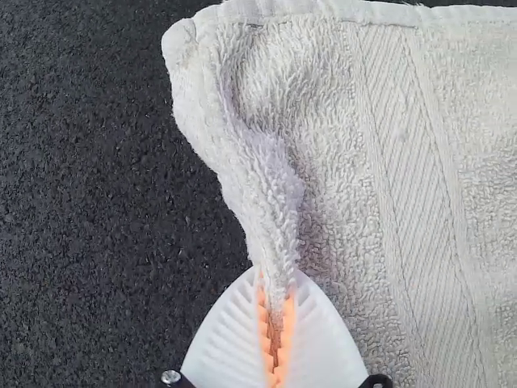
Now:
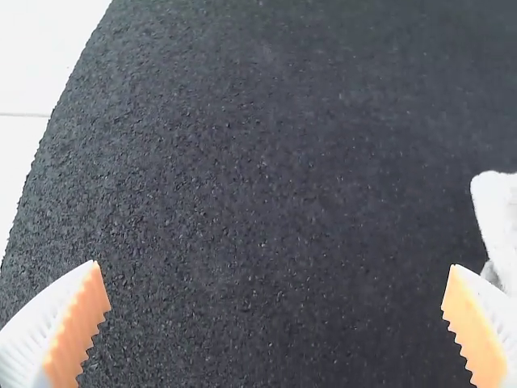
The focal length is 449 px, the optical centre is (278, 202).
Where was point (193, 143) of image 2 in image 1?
out of view
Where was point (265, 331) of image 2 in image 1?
out of view
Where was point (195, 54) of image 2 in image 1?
out of view
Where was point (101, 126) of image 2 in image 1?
out of view
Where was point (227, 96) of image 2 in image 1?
out of view
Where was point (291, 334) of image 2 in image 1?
out of view
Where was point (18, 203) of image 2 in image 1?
out of view
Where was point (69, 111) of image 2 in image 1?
out of view
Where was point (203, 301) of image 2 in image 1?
out of view
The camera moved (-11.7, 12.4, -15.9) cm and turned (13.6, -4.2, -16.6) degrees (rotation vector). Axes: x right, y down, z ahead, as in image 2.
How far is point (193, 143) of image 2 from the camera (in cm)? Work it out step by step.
Match in image 1: out of view, so can't triangulate
Depth ≈ 22.5 cm
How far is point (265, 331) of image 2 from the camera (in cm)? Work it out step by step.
Match in image 1: out of view, so can't triangulate
Depth ≈ 18.7 cm
